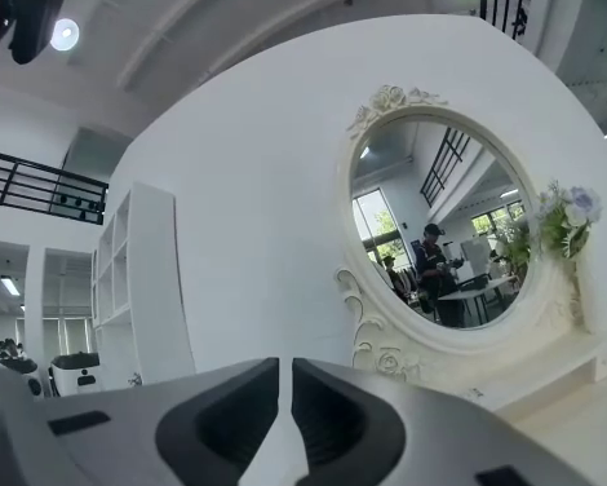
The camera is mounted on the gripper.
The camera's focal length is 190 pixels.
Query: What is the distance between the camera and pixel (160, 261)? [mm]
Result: It's roughly 798 mm from the lens.
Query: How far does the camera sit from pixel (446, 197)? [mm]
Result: That's 449 mm.
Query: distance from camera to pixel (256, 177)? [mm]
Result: About 727 mm.
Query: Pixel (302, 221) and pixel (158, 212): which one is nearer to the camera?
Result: pixel (302, 221)
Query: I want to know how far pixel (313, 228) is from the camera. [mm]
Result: Its depth is about 586 mm.
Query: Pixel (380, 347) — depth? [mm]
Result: Roughly 383 mm from the viewpoint.
